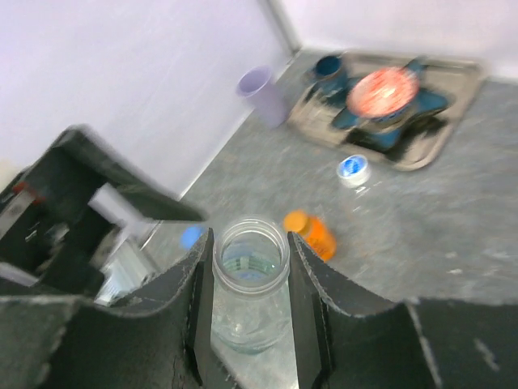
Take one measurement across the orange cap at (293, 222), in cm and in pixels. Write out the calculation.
Real size ≈ 4.0 cm
Edge pixels: (283, 222), (308, 222)
Apparent size = 308 - 283 = 25 px
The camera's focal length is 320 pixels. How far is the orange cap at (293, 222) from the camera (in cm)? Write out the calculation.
Depth = focal length · real size / apparent size = 320 · 4.0 / 25 = 51.2 cm
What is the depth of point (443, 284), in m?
0.453
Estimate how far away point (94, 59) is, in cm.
64.2
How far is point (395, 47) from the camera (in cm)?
70.2
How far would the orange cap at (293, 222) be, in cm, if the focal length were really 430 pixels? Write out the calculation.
Depth = focal length · real size / apparent size = 430 · 4.0 / 25 = 68.8 cm
